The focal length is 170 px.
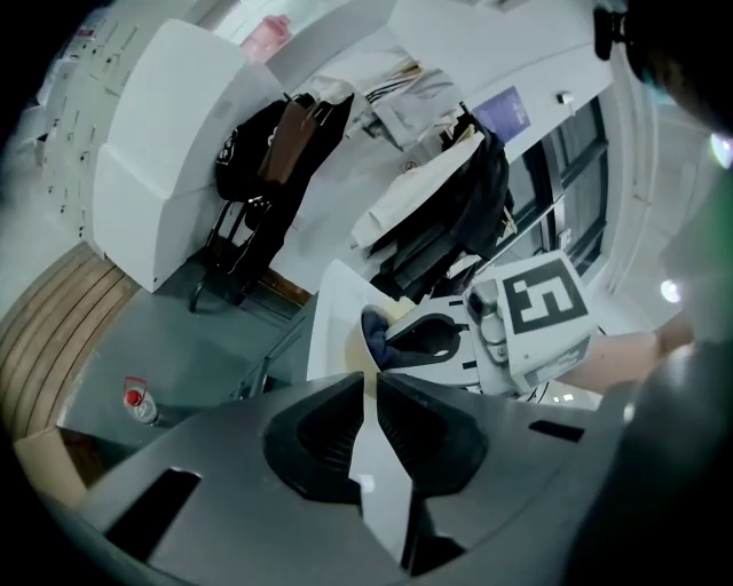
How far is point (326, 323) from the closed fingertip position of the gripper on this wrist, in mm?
114

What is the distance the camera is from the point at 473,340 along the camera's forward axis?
138mm

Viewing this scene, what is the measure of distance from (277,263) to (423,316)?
1.098 m

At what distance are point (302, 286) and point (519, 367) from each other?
48.33 inches

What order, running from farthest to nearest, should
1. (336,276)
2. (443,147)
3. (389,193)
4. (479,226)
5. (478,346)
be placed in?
(443,147), (479,226), (389,193), (336,276), (478,346)

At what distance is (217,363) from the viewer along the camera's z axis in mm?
593

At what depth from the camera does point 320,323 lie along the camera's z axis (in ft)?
0.659

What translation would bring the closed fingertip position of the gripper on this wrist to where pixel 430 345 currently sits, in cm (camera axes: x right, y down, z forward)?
(6.2, 0.9, 7.8)

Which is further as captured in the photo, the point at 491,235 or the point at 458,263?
the point at 458,263

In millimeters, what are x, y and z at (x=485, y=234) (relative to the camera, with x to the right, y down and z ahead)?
(500, -248, 650)

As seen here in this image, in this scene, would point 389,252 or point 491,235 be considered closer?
point 491,235

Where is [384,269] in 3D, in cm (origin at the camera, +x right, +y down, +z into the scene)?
(7.2, -10.5, 83.6)

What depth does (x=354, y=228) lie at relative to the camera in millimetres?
669

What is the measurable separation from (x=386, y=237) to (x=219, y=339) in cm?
102.8

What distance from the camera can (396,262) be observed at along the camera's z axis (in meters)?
0.774

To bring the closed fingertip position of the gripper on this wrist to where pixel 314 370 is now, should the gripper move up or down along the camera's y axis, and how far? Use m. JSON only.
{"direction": "down", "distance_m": 0.024}

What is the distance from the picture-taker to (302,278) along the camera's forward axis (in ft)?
3.729

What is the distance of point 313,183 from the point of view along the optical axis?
0.808 m

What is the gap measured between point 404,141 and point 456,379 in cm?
71.6

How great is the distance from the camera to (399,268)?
797 mm

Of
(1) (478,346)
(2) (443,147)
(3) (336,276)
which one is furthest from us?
(2) (443,147)

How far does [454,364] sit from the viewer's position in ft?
0.450

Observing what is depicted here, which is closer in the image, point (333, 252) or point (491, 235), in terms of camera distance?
point (491, 235)

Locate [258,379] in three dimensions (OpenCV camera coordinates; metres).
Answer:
(-0.269, 0.215, 0.351)

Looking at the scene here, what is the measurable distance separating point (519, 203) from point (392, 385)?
7.645ft

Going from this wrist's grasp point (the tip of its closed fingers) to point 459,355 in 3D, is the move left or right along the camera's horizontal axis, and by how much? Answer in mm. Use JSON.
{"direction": "right", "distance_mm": 72}
